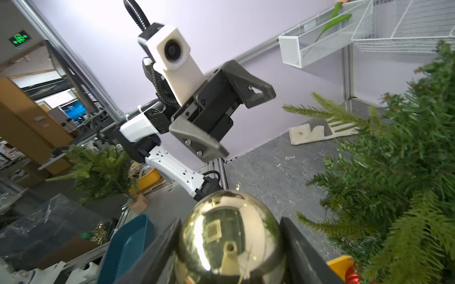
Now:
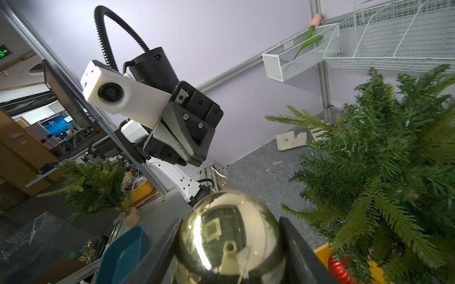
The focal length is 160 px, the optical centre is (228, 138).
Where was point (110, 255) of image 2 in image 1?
[117, 241]
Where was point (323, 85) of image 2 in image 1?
[347, 73]
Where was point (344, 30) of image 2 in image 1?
[379, 6]
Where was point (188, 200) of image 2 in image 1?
[193, 193]
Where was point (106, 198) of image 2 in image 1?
[113, 184]
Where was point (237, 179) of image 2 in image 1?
[245, 173]
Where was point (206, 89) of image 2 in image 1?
hidden
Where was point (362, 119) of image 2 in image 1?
[415, 113]
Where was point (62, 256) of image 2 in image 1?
[75, 236]
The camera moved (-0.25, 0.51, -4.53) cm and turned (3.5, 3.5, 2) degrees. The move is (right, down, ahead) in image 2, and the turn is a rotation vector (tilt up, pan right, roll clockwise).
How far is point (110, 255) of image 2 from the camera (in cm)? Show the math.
Same point in image 1: (117, 241)
Lens distortion: small, but non-square pixels can throw off triangulation
Depth by eye: about 65.7 cm
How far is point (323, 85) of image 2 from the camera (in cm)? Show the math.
Same point in image 1: (347, 73)
Lens distortion: small, but non-square pixels can throw off triangulation
Depth by eye: about 83.1 cm
